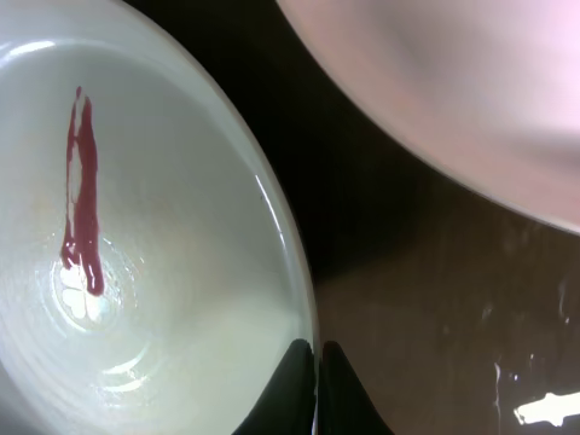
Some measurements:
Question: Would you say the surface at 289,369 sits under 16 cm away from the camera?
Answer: Yes

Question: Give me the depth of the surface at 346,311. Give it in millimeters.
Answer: About 115 mm

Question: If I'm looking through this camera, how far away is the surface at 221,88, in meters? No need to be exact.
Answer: About 0.11 m

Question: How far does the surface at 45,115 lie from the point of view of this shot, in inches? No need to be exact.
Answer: About 5 in

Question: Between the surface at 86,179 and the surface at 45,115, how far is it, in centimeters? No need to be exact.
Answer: About 3 cm

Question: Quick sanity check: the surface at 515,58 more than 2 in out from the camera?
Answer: Yes

